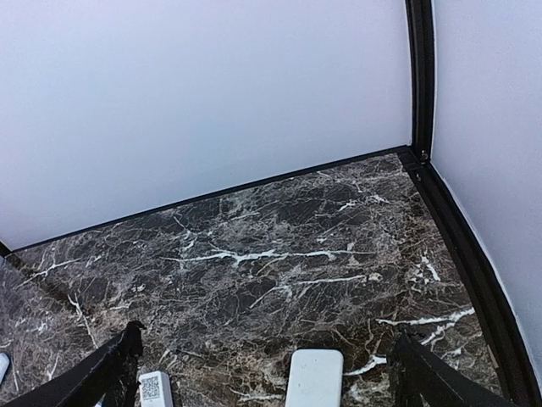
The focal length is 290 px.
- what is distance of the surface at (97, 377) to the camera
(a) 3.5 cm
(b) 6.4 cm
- (b) 6.4 cm
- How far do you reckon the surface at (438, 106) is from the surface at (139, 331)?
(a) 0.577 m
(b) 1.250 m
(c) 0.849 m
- (a) 0.577 m
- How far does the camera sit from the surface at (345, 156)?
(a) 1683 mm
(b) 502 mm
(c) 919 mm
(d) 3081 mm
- (b) 502 mm
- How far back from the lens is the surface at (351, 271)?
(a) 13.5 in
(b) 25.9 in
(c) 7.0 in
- (a) 13.5 in
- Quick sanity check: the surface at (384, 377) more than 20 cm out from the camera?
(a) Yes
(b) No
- (a) Yes
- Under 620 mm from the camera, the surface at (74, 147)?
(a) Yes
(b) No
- (a) Yes
